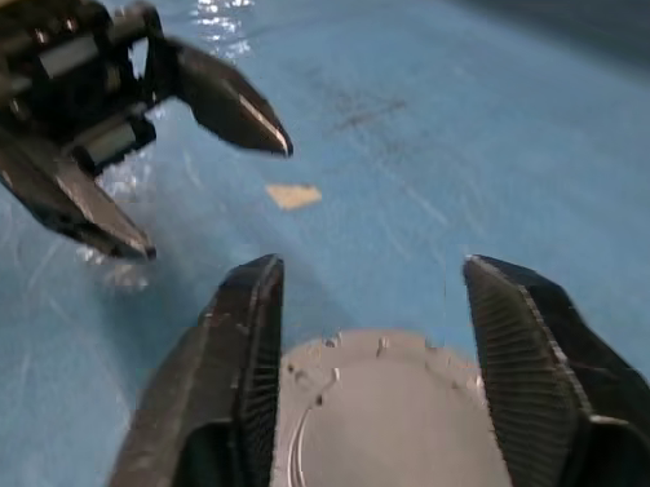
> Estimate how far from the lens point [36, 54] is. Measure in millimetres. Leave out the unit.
153
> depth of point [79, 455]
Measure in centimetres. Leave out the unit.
19.1
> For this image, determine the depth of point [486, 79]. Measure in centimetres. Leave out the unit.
38.7
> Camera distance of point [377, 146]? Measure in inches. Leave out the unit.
13.1
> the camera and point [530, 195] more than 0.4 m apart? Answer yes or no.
no
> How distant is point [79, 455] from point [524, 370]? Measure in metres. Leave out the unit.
0.177
